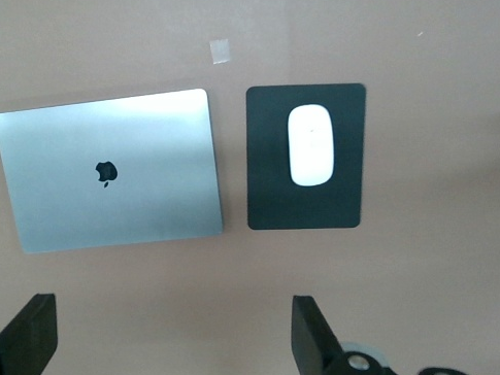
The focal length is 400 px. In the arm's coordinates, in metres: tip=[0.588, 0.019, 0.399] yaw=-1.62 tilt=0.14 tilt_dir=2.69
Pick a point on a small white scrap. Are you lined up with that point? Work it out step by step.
Small white scrap: pixel (221, 54)
Going straight down, the gripper lands at: (208, 136)
Gap right in the picture ≈ 0.019 m
Gap up in the picture ≈ 0.111 m
Picture right, in the arm's axes = (cos(yaw), sin(yaw)) = (cos(-1.62), sin(-1.62)) = (-0.049, -0.999)
Picture up, in the arm's axes = (-sin(yaw), cos(yaw)) = (0.999, -0.049)
Move = gap right × picture right + gap up × picture up = 0.019 × (-0.049, -0.999) + 0.111 × (0.999, -0.049) = (0.110, -0.024) m
Goal = tip + move = (0.588, 0.019) + (0.110, -0.024) = (0.698, -0.005) m
Distance to move = √(0.110² + (-0.024)²) = 0.113 m
Lined up (within 0.02 m)? 0.113 ≥ 0.02, so no
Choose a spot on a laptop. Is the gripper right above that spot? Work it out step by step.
Laptop: pixel (108, 172)
Going straight down, the gripper lands at: (208, 136)
Gap right in the picture ≈ -0.142 m
Gap up in the picture ≈ -0.048 m
Picture right, in the arm's axes = (cos(yaw), sin(yaw)) = (cos(-1.62), sin(-1.62)) = (-0.049, -0.999)
Picture up, in the arm's axes = (-sin(yaw), cos(yaw)) = (0.999, -0.049)
Move = gap right × picture right + gap up × picture up = -0.142 × (-0.049, -0.999) + (-0.048) × (0.999, -0.049) = (-0.041, 0.144) m
Goal = tip + move = (0.588, 0.019) + (-0.041, 0.144) = (0.547, 0.163) m
Distance to move = √((-0.041)² + 0.144²) = 0.150 m
Lined up (within 0.02 m)? 0.150 ≥ 0.02, so no
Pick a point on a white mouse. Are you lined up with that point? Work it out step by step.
White mouse: pixel (310, 123)
Going straight down, the gripper lands at: (208, 136)
Gap right in the picture ≈ 0.141 m
Gap up in the picture ≈ 0.016 m
Picture right, in the arm's axes = (cos(yaw), sin(yaw)) = (cos(-1.62), sin(-1.62)) = (-0.049, -0.999)
Picture up, in the arm's axes = (-sin(yaw), cos(yaw)) = (0.999, -0.049)
Move = gap right × picture right + gap up × picture up = 0.141 × (-0.049, -0.999) + 0.016 × (0.999, -0.049) = (0.009, -0.142) m
Goal = tip + move = (0.588, 0.019) + (0.009, -0.142) = (0.597, -0.123) m
Distance to move = √(0.009² + (-0.142)²) = 0.142 m
Lined up (within 0.02 m)? 0.142 ≥ 0.02, so no
